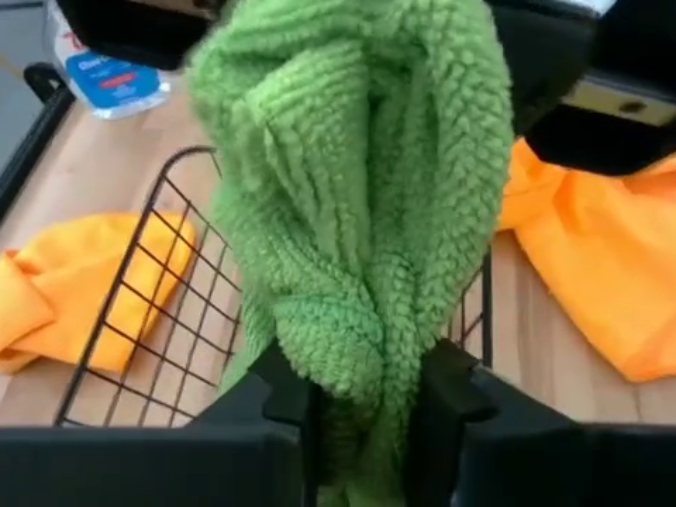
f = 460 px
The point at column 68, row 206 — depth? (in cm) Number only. 49.9
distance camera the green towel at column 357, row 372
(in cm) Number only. 7.5
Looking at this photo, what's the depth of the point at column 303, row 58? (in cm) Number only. 7.5
